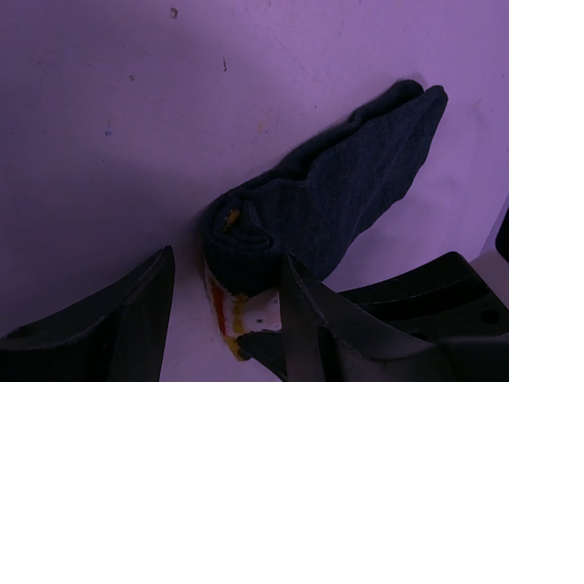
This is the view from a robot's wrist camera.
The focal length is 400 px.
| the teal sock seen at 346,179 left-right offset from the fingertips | right 2.2 inches |
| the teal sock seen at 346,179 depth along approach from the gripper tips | 2.2 inches |
